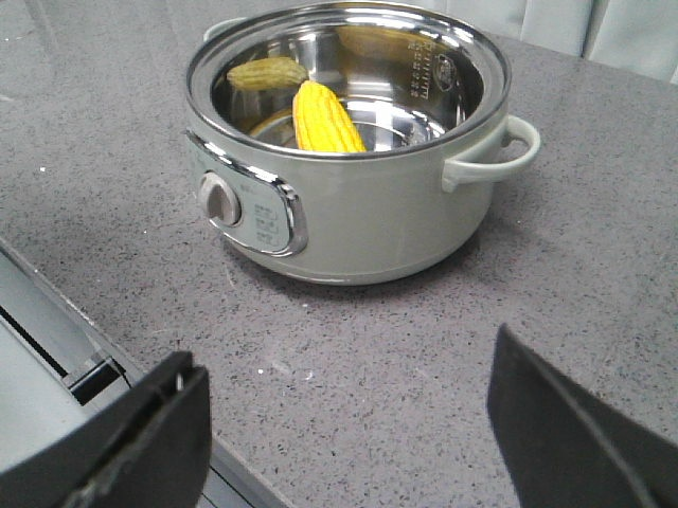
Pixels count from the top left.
Distance of pixel x=91, y=251 relative to pixel x=429, y=213? Answer in millimeters.
=> Somewhere around 288 mm.
Distance of pixel x=79, y=167 from the lens? Answer in millimeters.
=> It's roughly 530 mm from the lens.
Is pixel x=429, y=213 farther from the camera than pixel x=622, y=85? Return a boolean.
=> false
Distance, pixel x=63, y=251 to pixel x=395, y=344? Answer in millimeters.
=> Best guess: 291 mm.
which is nearer, pixel x=395, y=344 or pixel x=63, y=251
=> Pixel x=395, y=344 sits closer.
I'm checking: pixel x=291, y=474 further than 600 mm from the camera? Return a boolean.
=> false
